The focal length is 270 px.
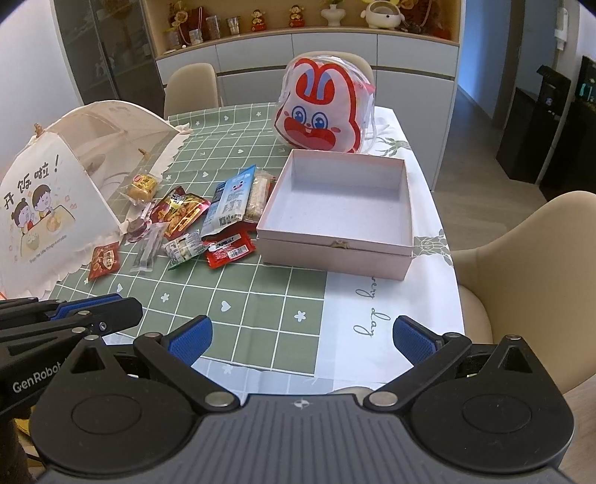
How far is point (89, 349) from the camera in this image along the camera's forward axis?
0.065 m

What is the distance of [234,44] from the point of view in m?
1.130

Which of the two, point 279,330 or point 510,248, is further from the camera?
point 510,248

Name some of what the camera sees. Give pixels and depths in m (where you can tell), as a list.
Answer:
- rabbit-face bag (320,108): 0.463 m
- white mesh food cover (56,186)
- red packet (229,251): 0.405 m
- blue-and-white packet (231,201): 0.430 m

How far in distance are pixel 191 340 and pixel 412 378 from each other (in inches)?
3.43

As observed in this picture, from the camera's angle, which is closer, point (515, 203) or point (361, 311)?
point (361, 311)

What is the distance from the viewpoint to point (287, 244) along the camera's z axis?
0.350 m

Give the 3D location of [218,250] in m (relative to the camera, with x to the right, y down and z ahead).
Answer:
(-0.125, -0.001, 0.406)

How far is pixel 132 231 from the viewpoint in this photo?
0.452 metres

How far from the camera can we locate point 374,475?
34 mm

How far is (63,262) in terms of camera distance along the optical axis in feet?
1.346

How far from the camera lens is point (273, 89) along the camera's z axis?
130.3 centimetres

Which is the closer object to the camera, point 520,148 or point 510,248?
point 510,248

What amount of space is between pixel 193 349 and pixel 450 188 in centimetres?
191.5

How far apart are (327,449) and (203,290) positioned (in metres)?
0.356

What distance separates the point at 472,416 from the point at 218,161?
0.634 meters

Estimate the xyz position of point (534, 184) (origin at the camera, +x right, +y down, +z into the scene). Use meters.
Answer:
(1.948, -0.564, 1.657)

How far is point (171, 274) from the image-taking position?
0.391m
